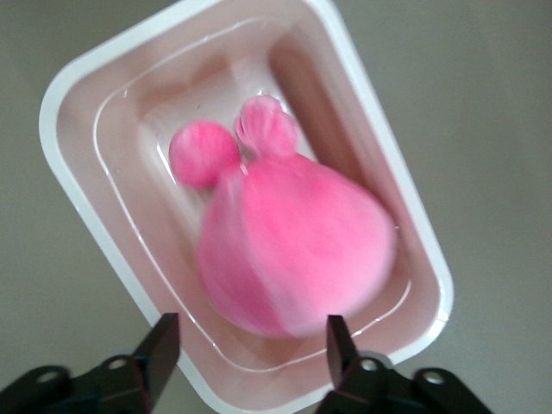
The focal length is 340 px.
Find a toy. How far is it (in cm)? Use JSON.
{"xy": [296, 245], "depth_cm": 25.6}
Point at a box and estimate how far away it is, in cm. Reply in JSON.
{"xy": [191, 64], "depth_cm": 33.1}
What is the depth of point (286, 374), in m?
0.34
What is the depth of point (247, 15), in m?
0.29
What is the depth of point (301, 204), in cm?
26.0
